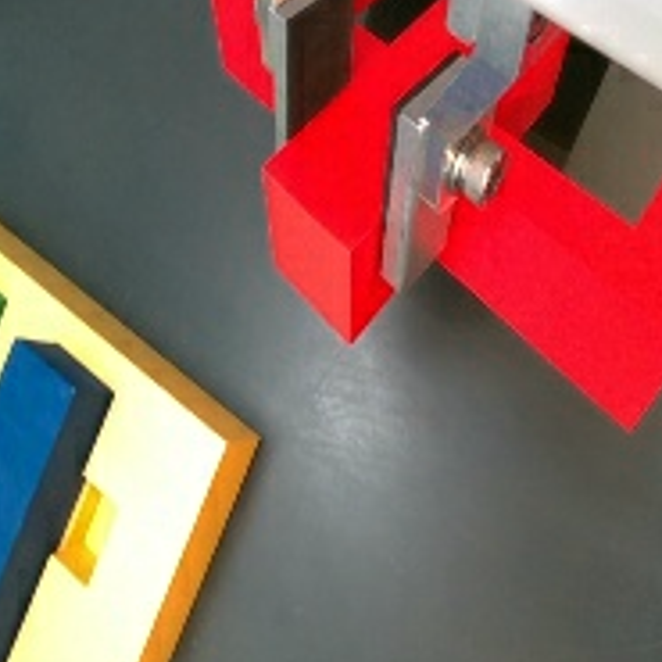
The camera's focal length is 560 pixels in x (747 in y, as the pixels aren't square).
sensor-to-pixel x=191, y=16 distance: 33.6 cm
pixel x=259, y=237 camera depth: 31.7 cm
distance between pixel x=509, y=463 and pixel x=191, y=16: 26.6 cm
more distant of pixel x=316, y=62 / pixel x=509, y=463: Pixel x=509, y=463
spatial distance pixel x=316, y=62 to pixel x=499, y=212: 5.7 cm
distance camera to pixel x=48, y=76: 35.2 cm
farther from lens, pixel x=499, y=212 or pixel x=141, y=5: Pixel x=141, y=5
